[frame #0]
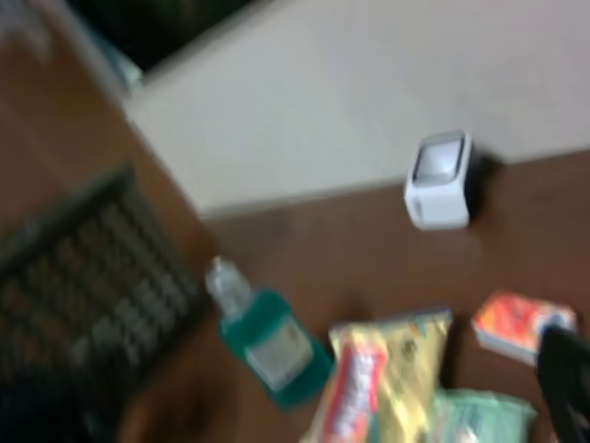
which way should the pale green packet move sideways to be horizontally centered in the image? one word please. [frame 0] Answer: Left
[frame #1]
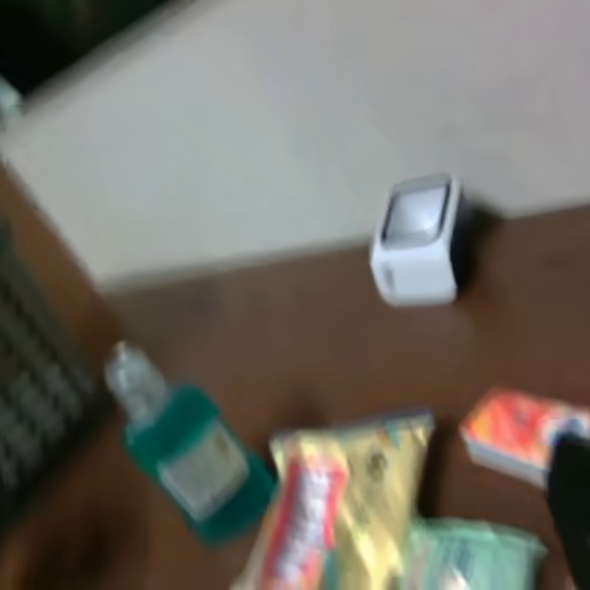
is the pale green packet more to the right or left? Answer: Right
